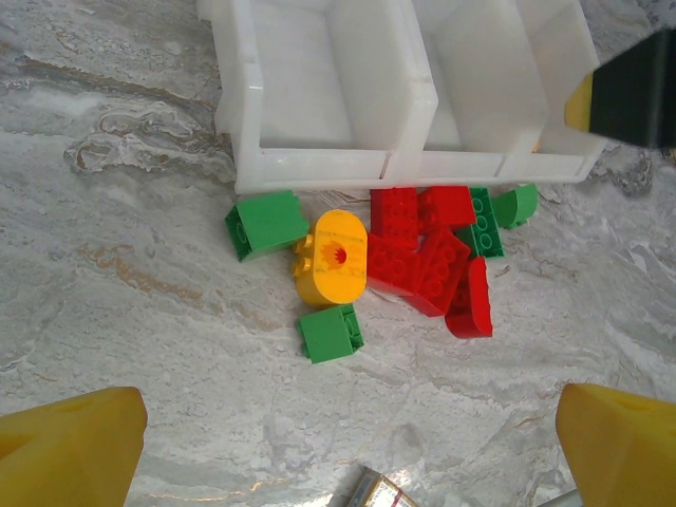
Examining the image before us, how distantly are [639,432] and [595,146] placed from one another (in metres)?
0.413

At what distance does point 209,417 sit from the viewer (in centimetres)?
24.1

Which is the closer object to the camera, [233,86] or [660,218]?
[233,86]

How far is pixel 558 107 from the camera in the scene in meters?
0.427

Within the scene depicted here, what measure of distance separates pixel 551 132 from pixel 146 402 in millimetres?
442

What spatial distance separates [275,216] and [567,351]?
31.9cm

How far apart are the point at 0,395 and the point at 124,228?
10.2 cm

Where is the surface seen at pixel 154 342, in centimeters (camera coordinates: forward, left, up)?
(23.7, 10.8, -5.1)

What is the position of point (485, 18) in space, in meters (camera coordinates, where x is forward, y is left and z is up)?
(0.353, -0.123, 0.203)

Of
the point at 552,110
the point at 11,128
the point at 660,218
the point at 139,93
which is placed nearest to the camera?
the point at 11,128

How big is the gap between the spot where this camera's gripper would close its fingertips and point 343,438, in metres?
0.203

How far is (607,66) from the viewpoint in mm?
233

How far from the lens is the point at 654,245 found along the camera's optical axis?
1.705 feet

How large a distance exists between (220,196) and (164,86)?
0.275 ft

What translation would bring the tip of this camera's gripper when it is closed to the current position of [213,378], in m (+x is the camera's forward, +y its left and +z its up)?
(0.155, 0.079, -0.040)

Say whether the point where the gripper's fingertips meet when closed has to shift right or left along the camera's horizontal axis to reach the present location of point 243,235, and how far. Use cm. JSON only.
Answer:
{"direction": "left", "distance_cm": 6.3}

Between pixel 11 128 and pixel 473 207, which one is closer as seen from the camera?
pixel 11 128

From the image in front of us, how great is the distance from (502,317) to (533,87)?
0.196 meters

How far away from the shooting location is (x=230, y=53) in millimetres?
235

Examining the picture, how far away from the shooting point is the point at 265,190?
260 millimetres

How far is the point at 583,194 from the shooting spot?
0.474 metres

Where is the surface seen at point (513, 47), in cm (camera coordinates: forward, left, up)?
(33.8, -14.1, 17.1)

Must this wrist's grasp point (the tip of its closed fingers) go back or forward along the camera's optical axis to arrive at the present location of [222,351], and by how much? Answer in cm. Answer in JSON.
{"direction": "forward", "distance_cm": 16.0}

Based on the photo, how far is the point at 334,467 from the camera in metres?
0.268

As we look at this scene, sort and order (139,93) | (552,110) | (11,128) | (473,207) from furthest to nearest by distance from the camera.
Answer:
(552,110) → (473,207) → (139,93) → (11,128)

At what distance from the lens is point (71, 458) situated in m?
0.070

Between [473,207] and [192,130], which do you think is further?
[473,207]
